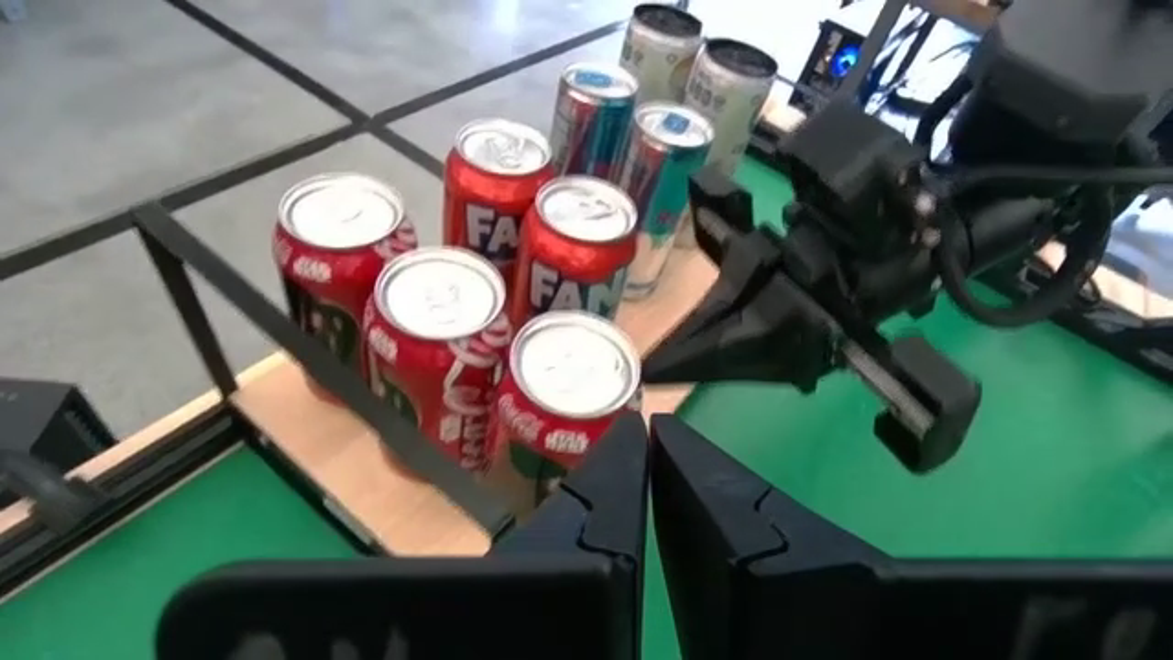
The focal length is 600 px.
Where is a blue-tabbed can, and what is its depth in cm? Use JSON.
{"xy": [669, 140], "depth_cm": 36.3}
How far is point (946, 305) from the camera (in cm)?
62.3
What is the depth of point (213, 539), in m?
0.305
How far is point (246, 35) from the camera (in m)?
2.123
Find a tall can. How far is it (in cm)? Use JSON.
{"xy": [499, 171], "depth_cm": 32.3}
